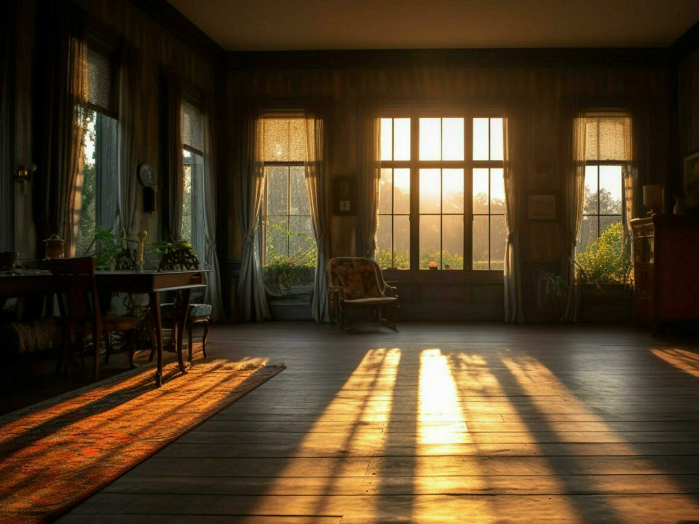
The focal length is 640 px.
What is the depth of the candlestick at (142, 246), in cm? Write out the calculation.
Opposite edges: (142, 229), (142, 269)
Real span ≈ 35.3 cm
Apparent span = 269 - 229 = 40 px
Distance from the camera = focal length × real span / apparent span = 640 × 35.3 / 40 = 564.8 cm
